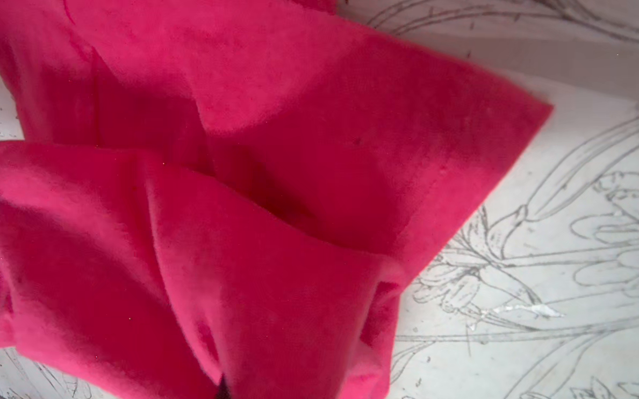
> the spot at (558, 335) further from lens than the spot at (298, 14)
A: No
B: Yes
B
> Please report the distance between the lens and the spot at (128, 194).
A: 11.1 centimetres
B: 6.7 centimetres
A
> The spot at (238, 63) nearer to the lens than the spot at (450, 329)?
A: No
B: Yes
B
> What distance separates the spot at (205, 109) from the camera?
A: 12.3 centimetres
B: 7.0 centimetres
A
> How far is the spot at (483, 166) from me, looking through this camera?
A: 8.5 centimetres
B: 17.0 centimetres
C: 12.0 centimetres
C
